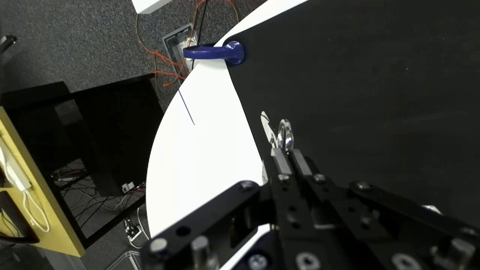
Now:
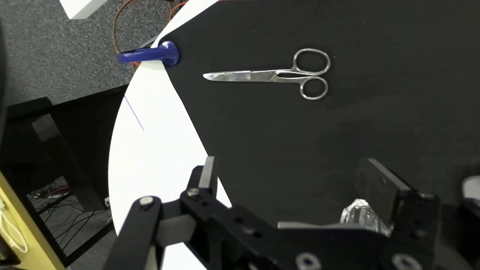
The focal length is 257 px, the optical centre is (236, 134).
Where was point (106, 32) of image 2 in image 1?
[129, 21]
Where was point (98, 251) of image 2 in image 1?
[103, 236]
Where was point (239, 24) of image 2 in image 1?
[313, 31]
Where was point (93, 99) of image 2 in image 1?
[115, 87]
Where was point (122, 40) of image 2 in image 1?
[145, 30]
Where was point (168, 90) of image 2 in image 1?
[226, 88]
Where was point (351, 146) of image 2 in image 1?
[411, 153]
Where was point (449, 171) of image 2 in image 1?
out of view
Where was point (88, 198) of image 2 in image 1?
[106, 183]
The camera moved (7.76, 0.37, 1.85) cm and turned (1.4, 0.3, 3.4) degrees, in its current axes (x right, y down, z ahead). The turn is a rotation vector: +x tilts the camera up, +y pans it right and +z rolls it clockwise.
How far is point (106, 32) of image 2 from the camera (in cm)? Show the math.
Match in image 1: (129, 21)
Lens distortion: small
Without the rotation = (129, 21) rotated by (-1.4, -0.3, -3.4) degrees = (122, 35)
Parallax in x = 122 - 106 = 16 px
Pixels from centre = 122 - 236 = -114 px
Depth = (focal length · move right - pixels from centre · move ahead) / parallax = (257 · 7.76 - (-114) · 1.85) / 16 = (1994.32 - (-210.9)) / 16 = 2205.22 / 16 = 137.8 cm
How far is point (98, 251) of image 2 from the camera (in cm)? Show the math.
Match in image 1: (103, 236)
Lens distortion: small
Without the rotation = (103, 236) rotated by (-1.4, -0.3, -3.4) degrees = (106, 252)
Parallax in x = 106 - 98 = 8 px, too small to triangulate
Depth ≈ 244.4 cm
